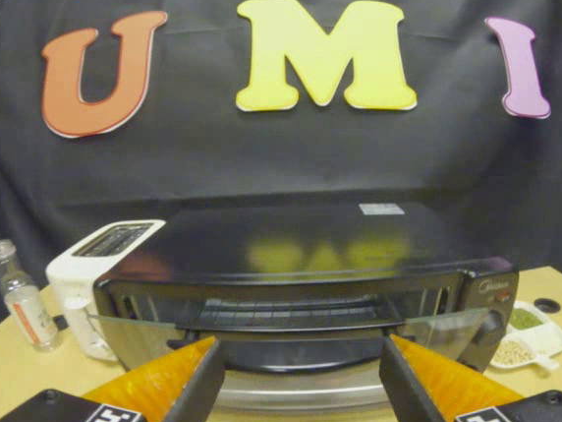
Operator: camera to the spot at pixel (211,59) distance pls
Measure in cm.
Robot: about 52.3 centimeters
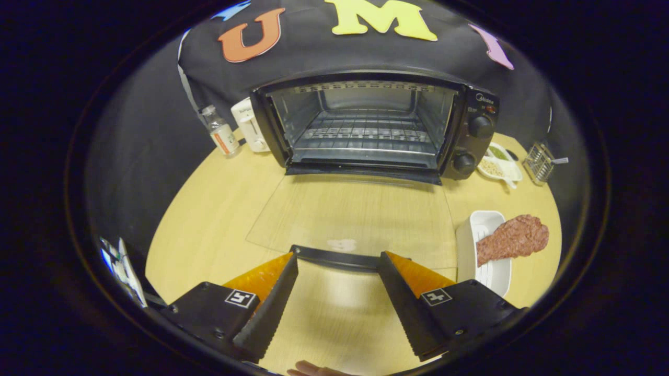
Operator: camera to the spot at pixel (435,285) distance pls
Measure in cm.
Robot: about 7.7 centimeters
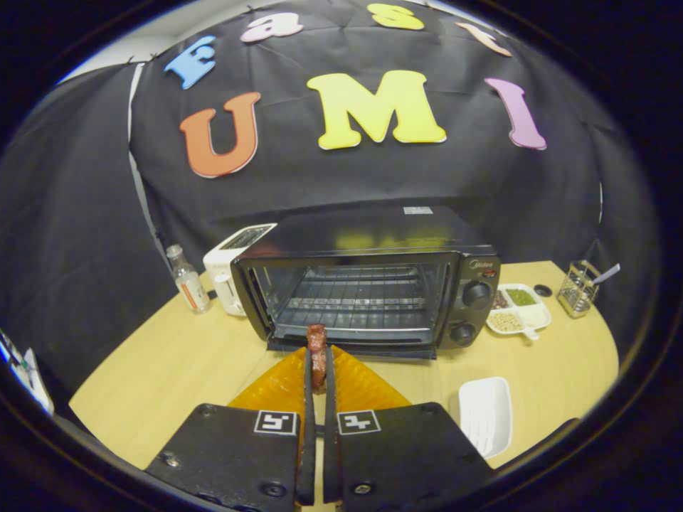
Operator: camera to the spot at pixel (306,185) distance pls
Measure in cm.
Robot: about 59.3 centimeters
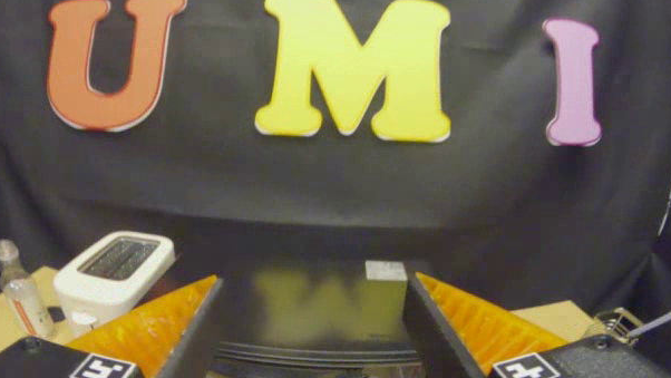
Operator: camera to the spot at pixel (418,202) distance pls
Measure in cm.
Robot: about 63.5 centimeters
